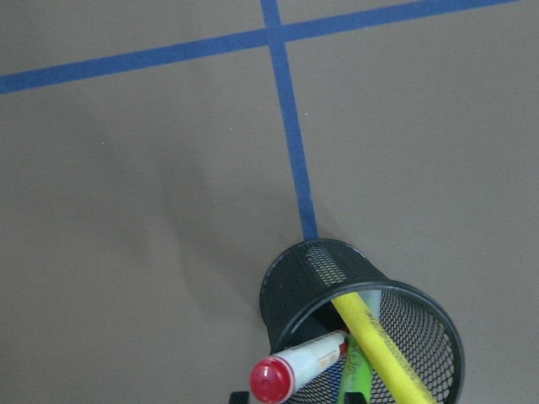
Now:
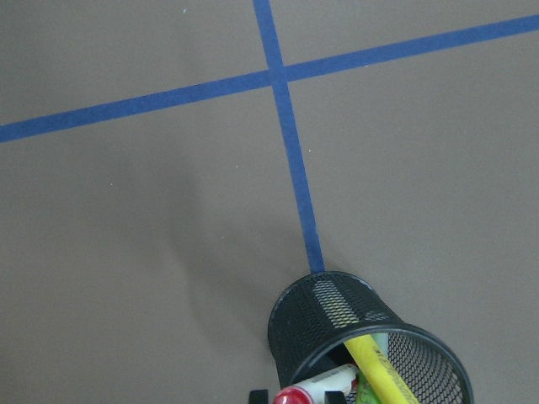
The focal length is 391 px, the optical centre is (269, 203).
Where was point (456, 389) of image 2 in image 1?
[448, 350]
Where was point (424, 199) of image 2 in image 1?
[422, 167]
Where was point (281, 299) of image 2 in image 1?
[274, 265]
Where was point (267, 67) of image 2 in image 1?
[264, 26]
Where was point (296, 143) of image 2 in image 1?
[292, 106]
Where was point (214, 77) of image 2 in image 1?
[209, 34]
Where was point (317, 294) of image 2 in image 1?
[309, 258]
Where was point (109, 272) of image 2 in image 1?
[99, 233]
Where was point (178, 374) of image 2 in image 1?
[167, 339]
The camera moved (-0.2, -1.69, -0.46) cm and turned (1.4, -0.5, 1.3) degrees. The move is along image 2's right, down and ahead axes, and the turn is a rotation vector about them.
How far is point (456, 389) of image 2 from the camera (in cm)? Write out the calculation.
Same point in image 1: (448, 350)
Lens distortion: small
With the camera's turn undone = (448, 350) rotated by (-1.4, 0.5, -1.3) degrees = (457, 357)
Disparity in y = 357 - 389 = -32 px
Pixels from centre = 357 - 203 = 154 px
Depth = (focal length × move down - pixels from centre × move ahead) / disparity = (391 × (-1.69) - 154 × (-0.46)) / (-32) = (-660.79 - (-70.84)) / (-32) = -589.95 / (-32) = 18.4 cm
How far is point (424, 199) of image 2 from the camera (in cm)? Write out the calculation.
Same point in image 1: (422, 167)
Lens distortion: small
With the camera's turn undone = (422, 167) rotated by (-1.4, 0.5, -1.3) degrees = (425, 173)
Disparity in y = 173 - 199 = -26 px
Pixels from centre = 173 - 203 = -30 px
Depth = (focal length × move down - pixels from centre × move ahead) / disparity = (391 × (-1.69) - (-30) × (-0.46)) / (-26) = (-660.79 - 13.8) / (-26) = -674.59 / (-26) = 25.9 cm
